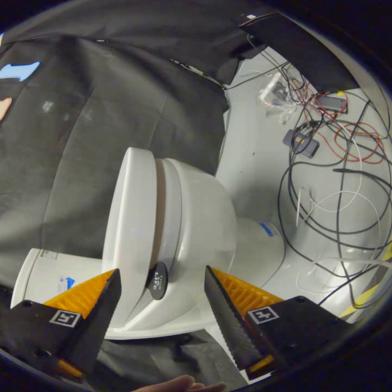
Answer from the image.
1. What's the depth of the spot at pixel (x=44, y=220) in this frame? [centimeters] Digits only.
54.7
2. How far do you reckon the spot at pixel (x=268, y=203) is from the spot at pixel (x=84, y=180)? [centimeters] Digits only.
69.4
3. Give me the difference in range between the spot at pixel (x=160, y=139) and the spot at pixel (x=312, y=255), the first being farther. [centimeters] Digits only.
38.3
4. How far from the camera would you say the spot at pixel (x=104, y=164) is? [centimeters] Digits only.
65.3
